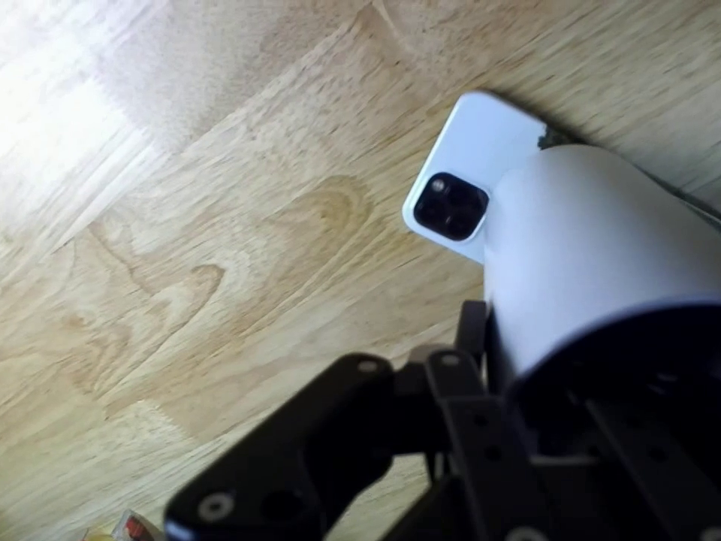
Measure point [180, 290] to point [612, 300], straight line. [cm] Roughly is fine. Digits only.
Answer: 26
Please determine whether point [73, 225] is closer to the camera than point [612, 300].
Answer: no
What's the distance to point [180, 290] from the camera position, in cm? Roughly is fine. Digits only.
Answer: 32
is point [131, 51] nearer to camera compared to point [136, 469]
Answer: yes
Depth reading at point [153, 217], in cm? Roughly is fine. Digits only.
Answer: 30
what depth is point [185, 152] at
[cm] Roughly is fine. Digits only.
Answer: 28
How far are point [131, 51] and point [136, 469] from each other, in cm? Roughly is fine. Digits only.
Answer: 29
